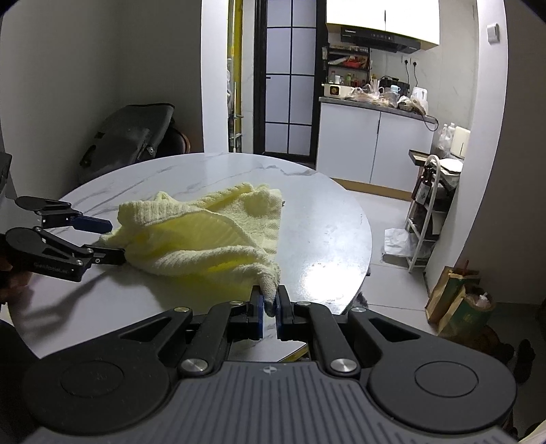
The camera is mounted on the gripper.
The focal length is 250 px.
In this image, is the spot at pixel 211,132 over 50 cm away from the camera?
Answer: Yes
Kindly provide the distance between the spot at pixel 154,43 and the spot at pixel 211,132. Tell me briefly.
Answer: Somewhere around 49.4 cm.
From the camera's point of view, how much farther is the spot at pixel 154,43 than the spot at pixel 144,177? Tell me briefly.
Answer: 28.0 cm farther.
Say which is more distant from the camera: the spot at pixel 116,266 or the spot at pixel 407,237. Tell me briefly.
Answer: The more distant is the spot at pixel 407,237.
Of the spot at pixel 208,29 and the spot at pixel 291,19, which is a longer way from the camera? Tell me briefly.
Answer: The spot at pixel 291,19.
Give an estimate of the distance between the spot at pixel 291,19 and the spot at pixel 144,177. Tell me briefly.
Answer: Approximately 250.6 cm.
